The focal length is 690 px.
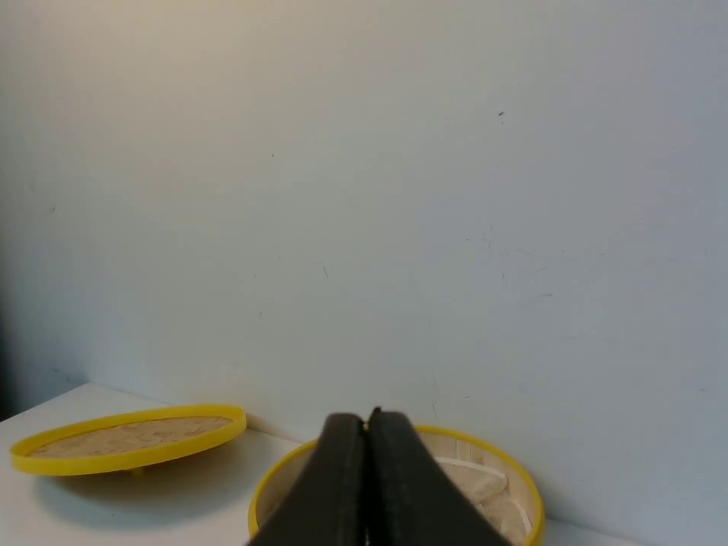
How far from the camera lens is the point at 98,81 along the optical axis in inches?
34.02

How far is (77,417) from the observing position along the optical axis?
97.7 centimetres

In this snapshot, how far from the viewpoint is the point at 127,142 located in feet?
2.850

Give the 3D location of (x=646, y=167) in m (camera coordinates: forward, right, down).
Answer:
(0.565, 0.227, -0.085)

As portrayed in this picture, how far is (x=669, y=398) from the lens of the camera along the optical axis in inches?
23.94

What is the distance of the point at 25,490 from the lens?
2.622 ft

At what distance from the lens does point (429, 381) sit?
73.7 centimetres

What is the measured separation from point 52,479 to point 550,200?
659 mm

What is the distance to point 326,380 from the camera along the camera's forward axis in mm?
814

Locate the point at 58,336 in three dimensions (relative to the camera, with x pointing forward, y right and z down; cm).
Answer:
(108.2, -48.5, 10.1)

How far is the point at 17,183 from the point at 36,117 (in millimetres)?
127

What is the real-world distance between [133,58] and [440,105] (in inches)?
15.87

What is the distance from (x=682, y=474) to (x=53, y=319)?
0.905 meters

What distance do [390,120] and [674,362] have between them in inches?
13.26

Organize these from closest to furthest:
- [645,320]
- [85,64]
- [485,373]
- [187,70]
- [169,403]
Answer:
1. [645,320]
2. [485,373]
3. [187,70]
4. [85,64]
5. [169,403]

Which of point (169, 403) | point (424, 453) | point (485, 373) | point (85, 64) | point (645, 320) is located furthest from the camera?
point (169, 403)

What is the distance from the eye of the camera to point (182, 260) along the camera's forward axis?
0.881 m

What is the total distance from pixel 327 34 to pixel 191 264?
34.9 cm

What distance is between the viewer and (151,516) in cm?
73.8

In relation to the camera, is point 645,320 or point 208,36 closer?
point 645,320

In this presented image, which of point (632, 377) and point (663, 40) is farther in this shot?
point (632, 377)

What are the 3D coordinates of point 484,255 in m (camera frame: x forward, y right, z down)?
(0.659, 0.114, -0.017)

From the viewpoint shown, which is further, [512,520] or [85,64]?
[85,64]
